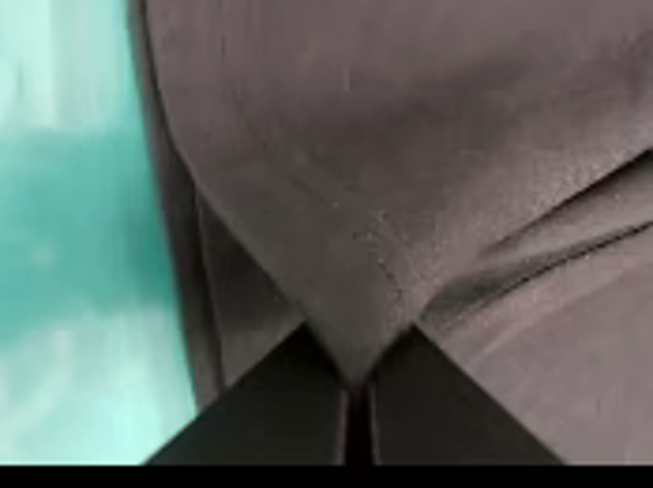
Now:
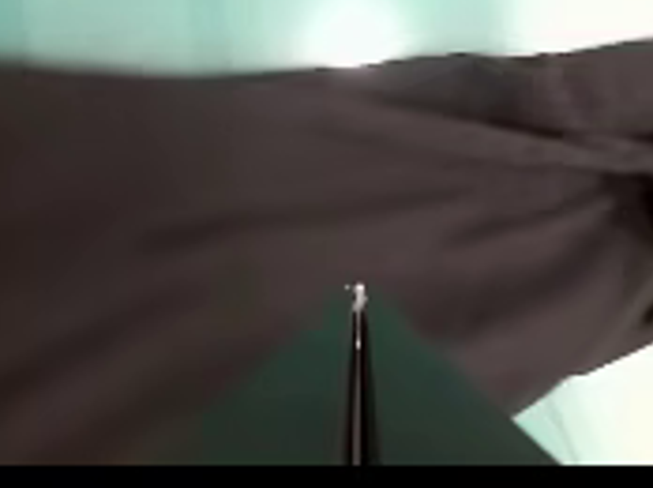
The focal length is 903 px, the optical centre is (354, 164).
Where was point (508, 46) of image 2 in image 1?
out of view
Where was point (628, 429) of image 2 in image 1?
out of view
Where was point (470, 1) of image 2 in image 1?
out of view
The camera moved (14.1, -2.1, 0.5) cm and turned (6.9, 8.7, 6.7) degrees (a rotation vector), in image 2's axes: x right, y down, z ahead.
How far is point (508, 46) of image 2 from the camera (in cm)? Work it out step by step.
Match in image 1: out of view, so can't triangulate
Depth by eye: about 41.1 cm
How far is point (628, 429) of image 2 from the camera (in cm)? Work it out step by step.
Match in image 1: out of view, so can't triangulate
Depth by eye: about 48.4 cm
